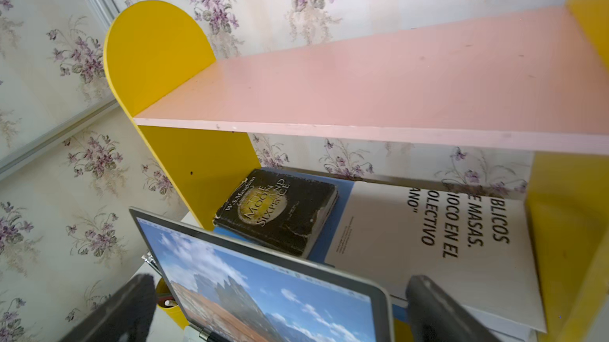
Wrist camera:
Tell me the along-axis distance from the gripper's tips to the laptop lid. Tell me briefly.
=> 7.5 cm ahead.
If we only count the gripper's forward direction, how far is the white book at (457, 238) from the fingertips? Tell me briefly.
=> About 18.3 cm.
lateral delta fingertips to the laptop lid
Tell me briefly.
=> 1.8 cm to the right, roughly.
